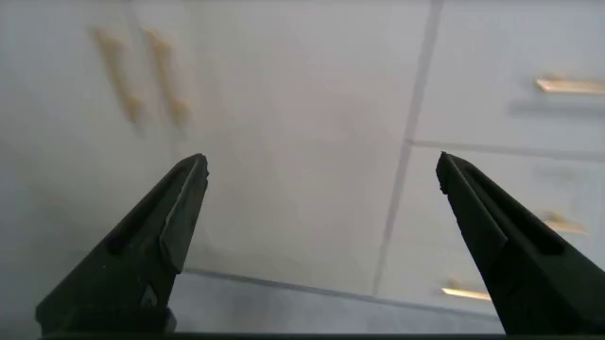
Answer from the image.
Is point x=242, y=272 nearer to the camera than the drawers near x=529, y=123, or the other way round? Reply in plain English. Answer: Measured from the camera, the closer of the drawers near x=529, y=123 and point x=242, y=272 is the drawers near x=529, y=123.
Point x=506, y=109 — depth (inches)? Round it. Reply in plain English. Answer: The range from the camera to point x=506, y=109 is 18in.
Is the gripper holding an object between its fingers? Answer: No, the gap is empty.
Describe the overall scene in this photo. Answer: The view shows pale, flat-fronted cabinetry with gold-coloured handles, including two long handles at upper left and several shorter ones stacked on the right. Two dark gripper fingers reach in from the lower left and lower right. The background is blurry and nothing is held between the fingers.
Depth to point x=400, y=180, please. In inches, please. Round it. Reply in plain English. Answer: The z-distance from the camera to point x=400, y=180 is 23in.
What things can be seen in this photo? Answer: Pale cabinet doors and drawer fronts, gold-coloured handles, a greyish surface along the bottom and two black gripper fingers are in view.
